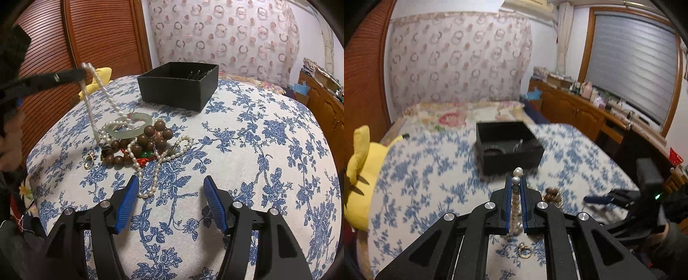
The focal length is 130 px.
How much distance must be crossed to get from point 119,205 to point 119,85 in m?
0.412

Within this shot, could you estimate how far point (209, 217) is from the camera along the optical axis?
0.104m

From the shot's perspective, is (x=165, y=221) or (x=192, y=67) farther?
(x=192, y=67)

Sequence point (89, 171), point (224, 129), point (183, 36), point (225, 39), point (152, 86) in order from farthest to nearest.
point (183, 36) → point (225, 39) → point (152, 86) → point (224, 129) → point (89, 171)

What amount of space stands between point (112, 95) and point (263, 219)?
40.8cm

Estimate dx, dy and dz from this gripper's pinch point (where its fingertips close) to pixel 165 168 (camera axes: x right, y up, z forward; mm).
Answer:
(-7, 10, 18)

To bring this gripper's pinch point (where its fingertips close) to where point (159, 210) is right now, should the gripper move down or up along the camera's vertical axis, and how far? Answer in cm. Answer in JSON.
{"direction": "down", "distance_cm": 2.5}

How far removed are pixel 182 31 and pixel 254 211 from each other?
226.7 centimetres

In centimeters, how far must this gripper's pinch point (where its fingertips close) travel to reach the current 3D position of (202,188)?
3.1

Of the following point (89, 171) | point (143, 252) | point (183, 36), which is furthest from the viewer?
point (183, 36)

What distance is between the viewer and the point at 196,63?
0.866 ft

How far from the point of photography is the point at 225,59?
5.080ft

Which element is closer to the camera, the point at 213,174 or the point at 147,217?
the point at 147,217

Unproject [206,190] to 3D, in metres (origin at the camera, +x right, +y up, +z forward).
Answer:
(0.031, -0.039, 0.107)

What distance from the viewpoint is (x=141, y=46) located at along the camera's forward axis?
105.5 centimetres

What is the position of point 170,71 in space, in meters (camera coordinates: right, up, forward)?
(-0.001, 0.189, 0.306)

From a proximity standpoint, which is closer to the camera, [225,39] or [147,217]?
[147,217]

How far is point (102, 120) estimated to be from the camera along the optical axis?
0.793 feet

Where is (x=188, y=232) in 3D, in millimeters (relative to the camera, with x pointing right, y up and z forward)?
(15, -76, 98)

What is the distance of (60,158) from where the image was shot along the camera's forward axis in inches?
7.16

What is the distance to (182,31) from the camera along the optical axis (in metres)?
1.462

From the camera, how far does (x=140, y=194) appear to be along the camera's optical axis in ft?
0.414

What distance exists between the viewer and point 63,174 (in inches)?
6.12

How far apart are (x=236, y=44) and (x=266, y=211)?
209.3cm

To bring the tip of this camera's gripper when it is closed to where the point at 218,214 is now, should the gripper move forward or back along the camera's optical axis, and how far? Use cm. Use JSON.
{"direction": "back", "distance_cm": 5.4}

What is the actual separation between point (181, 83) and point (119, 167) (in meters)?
0.153

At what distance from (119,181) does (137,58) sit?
134.7 centimetres
